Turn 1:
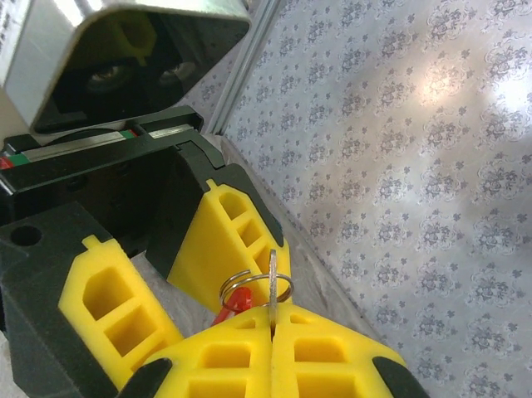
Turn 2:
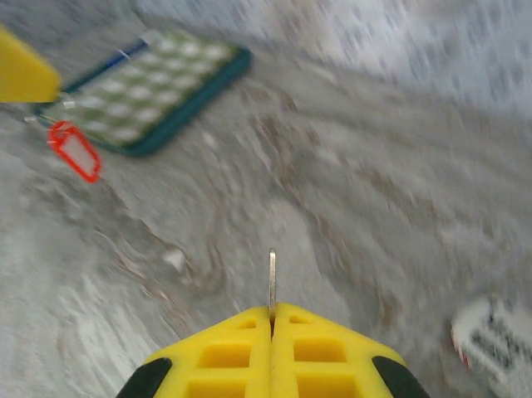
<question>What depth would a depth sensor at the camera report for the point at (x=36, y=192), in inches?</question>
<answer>Relative to the camera, the point at (x=36, y=192) sits at a depth of 14.7 inches.</answer>
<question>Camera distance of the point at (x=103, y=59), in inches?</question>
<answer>The point at (x=103, y=59) has a depth from the camera of 23.1 inches.</answer>
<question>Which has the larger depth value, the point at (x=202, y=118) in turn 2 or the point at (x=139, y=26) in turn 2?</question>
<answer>Of the point at (x=202, y=118) in turn 2 and the point at (x=139, y=26) in turn 2, the one farther from the camera is the point at (x=139, y=26) in turn 2.</answer>
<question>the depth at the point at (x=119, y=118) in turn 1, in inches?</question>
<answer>The depth at the point at (x=119, y=118) in turn 1 is 4.3 inches.</answer>
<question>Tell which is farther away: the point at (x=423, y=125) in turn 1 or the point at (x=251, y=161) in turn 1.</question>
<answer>In terms of distance to the camera, between the point at (x=423, y=125) in turn 1 and the point at (x=251, y=161) in turn 1 the larger belongs to the point at (x=251, y=161) in turn 1.</answer>
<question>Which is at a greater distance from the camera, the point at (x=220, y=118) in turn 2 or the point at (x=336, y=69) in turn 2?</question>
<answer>Comparing the point at (x=336, y=69) in turn 2 and the point at (x=220, y=118) in turn 2, the more distant object is the point at (x=336, y=69) in turn 2.</answer>
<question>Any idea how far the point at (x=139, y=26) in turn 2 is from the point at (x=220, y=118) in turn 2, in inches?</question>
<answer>The distance from the point at (x=139, y=26) in turn 2 to the point at (x=220, y=118) in turn 2 is 15.4 inches.</answer>
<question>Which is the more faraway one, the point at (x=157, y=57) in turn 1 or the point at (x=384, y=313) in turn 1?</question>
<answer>For the point at (x=157, y=57) in turn 1 versus the point at (x=384, y=313) in turn 1, the deeper object is the point at (x=384, y=313) in turn 1.</answer>
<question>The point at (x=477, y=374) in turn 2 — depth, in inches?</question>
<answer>The point at (x=477, y=374) in turn 2 appears at a camera distance of 9.4 inches.</answer>
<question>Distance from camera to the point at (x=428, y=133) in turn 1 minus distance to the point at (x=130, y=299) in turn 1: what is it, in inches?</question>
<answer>Measured from the camera, the point at (x=428, y=133) in turn 1 sits behind the point at (x=130, y=299) in turn 1 by 19.0 inches.</answer>
